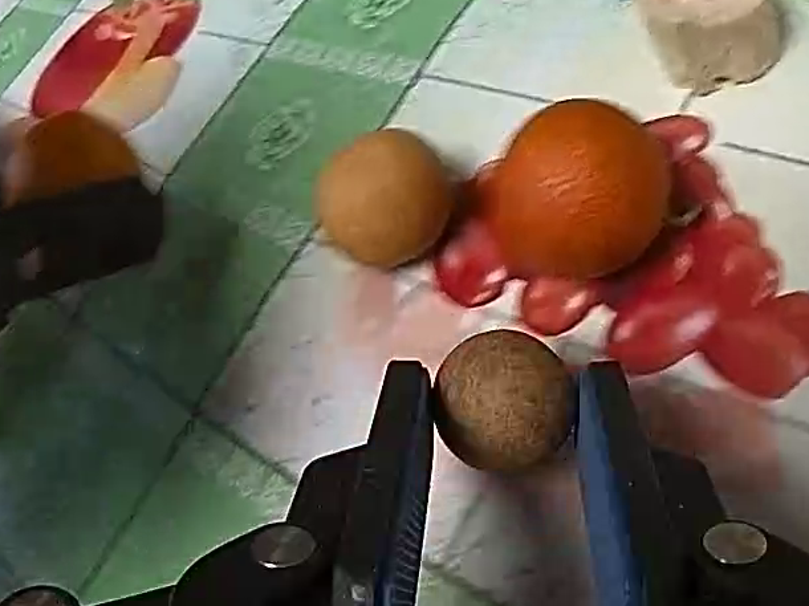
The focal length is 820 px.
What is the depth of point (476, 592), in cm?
12.3
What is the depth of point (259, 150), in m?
0.207
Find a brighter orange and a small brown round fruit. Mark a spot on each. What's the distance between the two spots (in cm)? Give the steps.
Brighter orange: pixel (581, 188), depth: about 13.3 cm
Small brown round fruit: pixel (507, 403), depth: about 11.4 cm
Offset across the image: about 3.3 cm
Depth offset = 13.3 - 11.4 = 1.9 cm
Straight-line distance = sqrt(offset across the image^2 + depth offset^2) = sqrt(3.3^2 + 1.9^2) = 3.8 cm
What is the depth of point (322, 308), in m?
0.169
